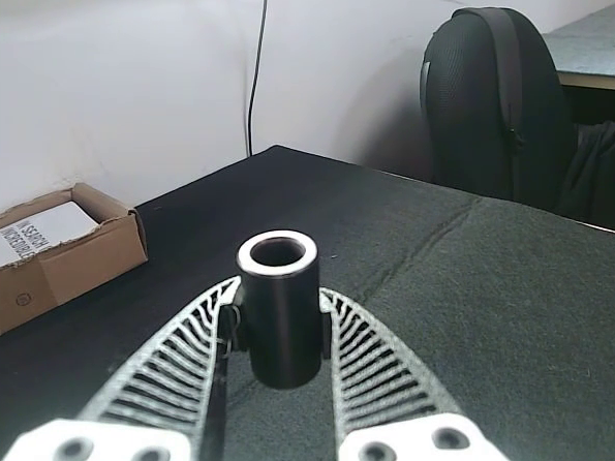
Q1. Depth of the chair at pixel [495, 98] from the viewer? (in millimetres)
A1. 706 mm

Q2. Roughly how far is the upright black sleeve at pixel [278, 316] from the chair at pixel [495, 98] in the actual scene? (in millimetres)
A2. 696 mm

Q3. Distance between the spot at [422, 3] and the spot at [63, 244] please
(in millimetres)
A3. 698 mm

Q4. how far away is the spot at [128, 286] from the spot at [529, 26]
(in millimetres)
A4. 744 mm

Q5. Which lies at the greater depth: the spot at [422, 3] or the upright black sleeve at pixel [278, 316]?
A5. the spot at [422, 3]

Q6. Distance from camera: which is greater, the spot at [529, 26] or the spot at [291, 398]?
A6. the spot at [529, 26]

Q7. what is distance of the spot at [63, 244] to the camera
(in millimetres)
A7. 387 mm

